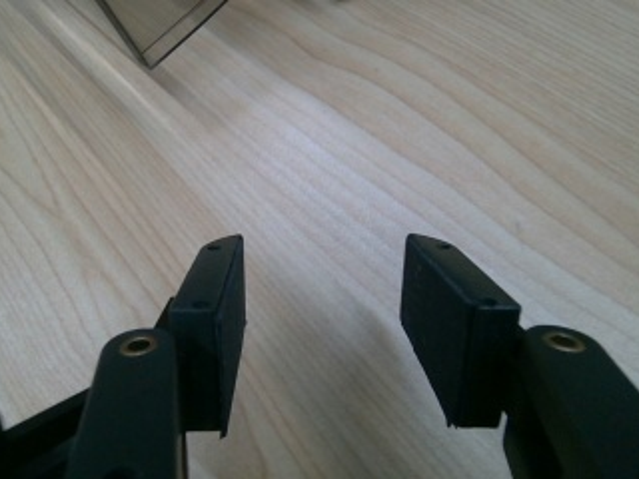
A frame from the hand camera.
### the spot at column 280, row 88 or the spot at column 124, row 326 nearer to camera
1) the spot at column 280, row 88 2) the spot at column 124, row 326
2

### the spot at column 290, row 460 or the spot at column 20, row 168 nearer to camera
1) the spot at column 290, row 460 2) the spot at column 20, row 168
1

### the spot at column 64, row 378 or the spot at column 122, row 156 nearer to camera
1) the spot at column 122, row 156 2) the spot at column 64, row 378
2

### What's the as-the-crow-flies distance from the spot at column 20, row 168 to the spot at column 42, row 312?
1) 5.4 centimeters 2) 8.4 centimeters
1

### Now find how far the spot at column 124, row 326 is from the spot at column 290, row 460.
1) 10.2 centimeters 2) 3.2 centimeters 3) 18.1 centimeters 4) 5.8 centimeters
4

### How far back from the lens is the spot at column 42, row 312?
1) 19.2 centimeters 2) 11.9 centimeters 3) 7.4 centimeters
2

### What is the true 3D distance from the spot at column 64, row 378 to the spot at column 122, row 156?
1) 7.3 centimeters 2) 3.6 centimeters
1

